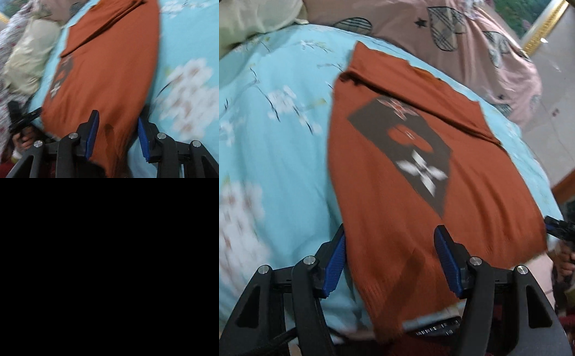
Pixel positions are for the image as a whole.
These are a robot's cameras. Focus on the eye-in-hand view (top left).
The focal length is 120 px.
Input: Along the viewing direction, how far away is the spot at pixel (15, 83)?
Output: 617 mm
Input: What's farther from the viewpoint: the spot at pixel (31, 70) or the spot at pixel (204, 87)?
Output: The spot at pixel (31, 70)
Input: Please tell me the depth of the pale yellow-green pillow at (31, 55) as seen from the camera.
Output: 651 mm
Input: Which one is farther, camera-wise: the spot at pixel (198, 67) or the spot at pixel (137, 19)?
Output: The spot at pixel (137, 19)
Input: Camera distance of the spot at pixel (50, 52)?
Output: 773 mm
Input: please estimate depth for the spot at pixel (50, 148)
Output: 64 mm
Input: What's the distance between the spot at pixel (137, 19) and the spot at pixel (15, 83)?
Output: 799 mm
